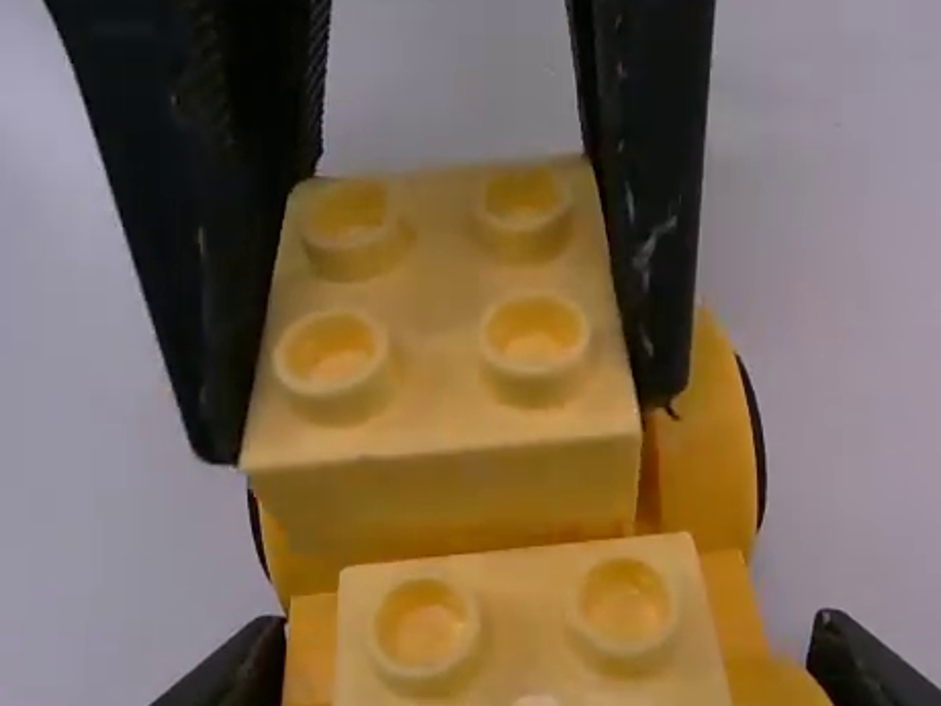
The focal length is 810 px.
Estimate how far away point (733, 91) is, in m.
0.181
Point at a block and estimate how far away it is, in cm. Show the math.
Location: (532, 696)
Edges: (334, 691), (727, 691)
Size in pixels = 727 - 334 = 393 px
True size ≈ 3.2 cm
Depth = focal length * true size / size in pixels = 810 * 3.2 / 393 = 6.6 cm
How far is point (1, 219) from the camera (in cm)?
16.6
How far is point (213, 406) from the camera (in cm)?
6.8
